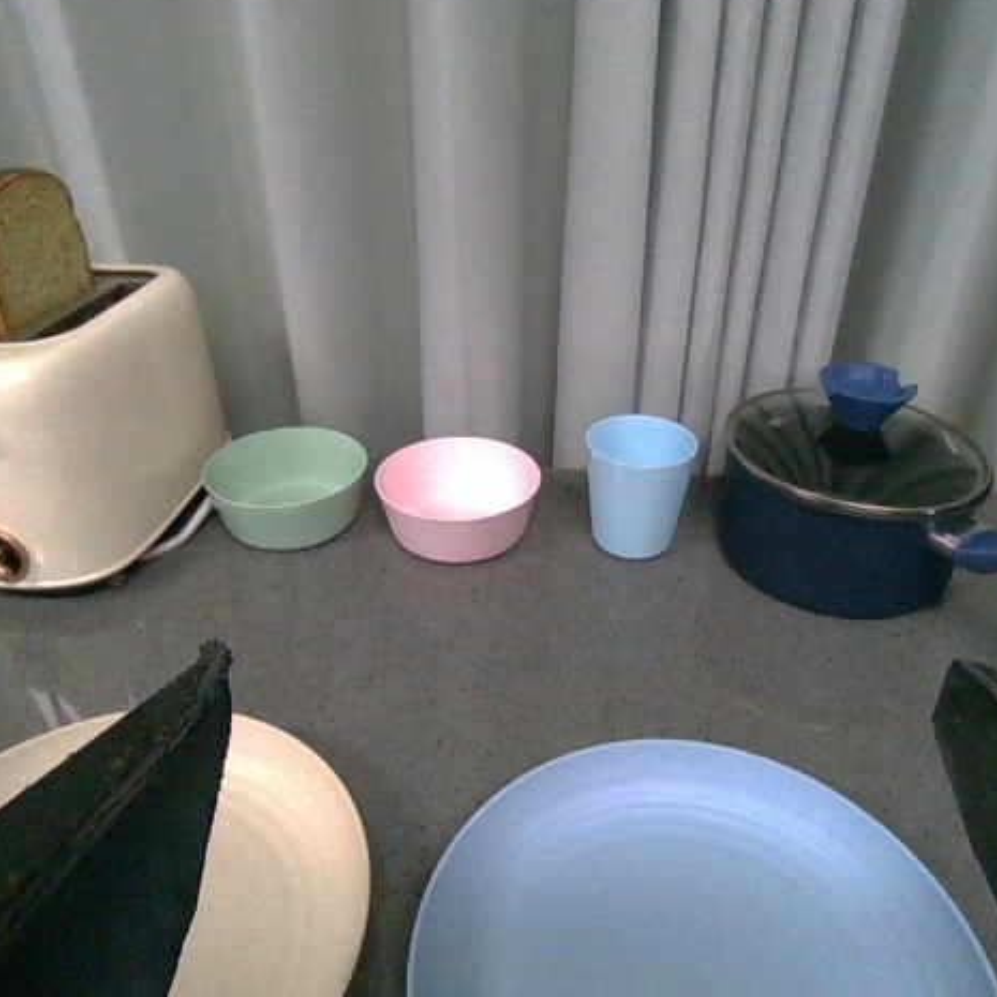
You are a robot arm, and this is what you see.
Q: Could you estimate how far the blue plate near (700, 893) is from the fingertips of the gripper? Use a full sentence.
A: From the end effector fingertips to the blue plate near (700, 893) it is 32.6cm.
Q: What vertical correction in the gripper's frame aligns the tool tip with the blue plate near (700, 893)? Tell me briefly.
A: The gripper should go 27.2cm down.
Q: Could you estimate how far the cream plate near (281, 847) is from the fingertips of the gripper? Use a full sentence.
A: From the end effector fingertips to the cream plate near (281, 847) it is 33.7cm.
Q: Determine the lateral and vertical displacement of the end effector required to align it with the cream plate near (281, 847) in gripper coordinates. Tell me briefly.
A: You'd move 11.1cm left and 26.4cm down.
